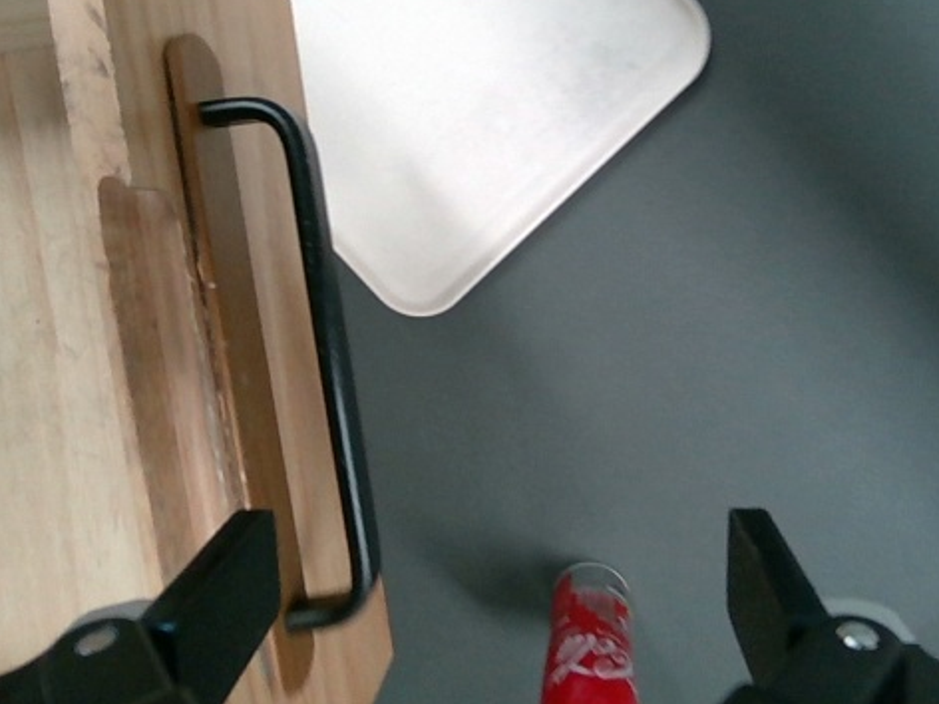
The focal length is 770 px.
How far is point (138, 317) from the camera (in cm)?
17.9
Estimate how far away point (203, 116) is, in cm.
21.2
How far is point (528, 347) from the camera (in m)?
0.505
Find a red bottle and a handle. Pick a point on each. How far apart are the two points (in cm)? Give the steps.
Red bottle: at (587, 679), depth ≈ 40.1 cm
Handle: at (315, 613), depth ≈ 23.4 cm
Offset across the image ≈ 14.6 cm
Depth offset = 40.1 - 23.4 = 16.7 cm
Total distance = sqrt(offset across the image^2 + depth offset^2) = sqrt(14.6^2 + 16.7^2) = 22.2 cm
